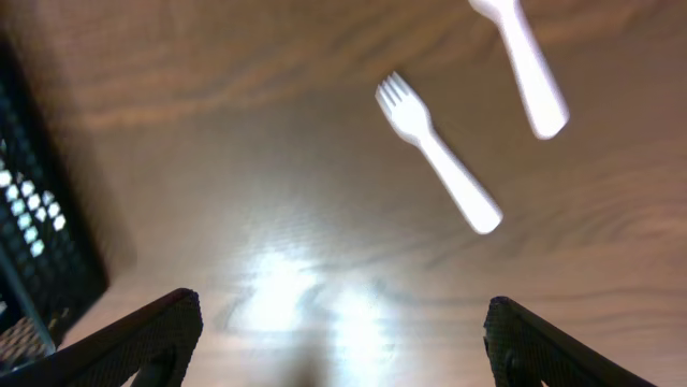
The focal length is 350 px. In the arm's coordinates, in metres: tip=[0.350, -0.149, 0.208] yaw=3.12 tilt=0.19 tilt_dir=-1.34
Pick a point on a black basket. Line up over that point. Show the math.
Black basket: pixel (54, 280)
Spot straight below the gripper: (353, 172)
Error right in the image: about -0.262 m
Error up in the image: about -0.093 m
Image right, in the arm's axes = (cos(yaw), sin(yaw)) = (cos(3.12), sin(3.12)) = (-1.000, 0.022)
Image up, in the arm's axes = (-sin(yaw), cos(yaw)) = (-0.022, -1.000)
Move = error right * image right + error up * image up = -0.262 * (-1.000, 0.022) + (-0.093) * (-0.022, -1.000) = (0.264, 0.087) m
New position = tip + move = (0.350, -0.149) + (0.264, 0.087) = (0.614, -0.062) m
Length of the move = sqrt(0.264^2 + 0.087^2) = 0.278 m
Lined up before the move (within 0.02 m)? 0.278 >= 0.02, so no
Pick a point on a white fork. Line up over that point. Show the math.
White fork: pixel (404, 109)
Spot straight below the gripper: (353, 172)
Error right in the image: about 0.041 m
Error up in the image: about 0.055 m
Image right, in the arm's axes = (cos(yaw), sin(yaw)) = (cos(3.12), sin(3.12)) = (-1.000, 0.022)
Image up, in the arm's axes = (-sin(yaw), cos(yaw)) = (-0.022, -1.000)
Move = error right * image right + error up * image up = 0.041 * (-1.000, 0.022) + 0.055 * (-0.022, -1.000) = (-0.042, -0.054) m
New position = tip + move = (0.350, -0.149) + (-0.042, -0.054) = (0.308, -0.203) m
Length of the move = sqrt((-0.042)^2 + (-0.054)^2) = 0.068 m
Lined up before the move (within 0.02 m)? 0.068 >= 0.02, so no
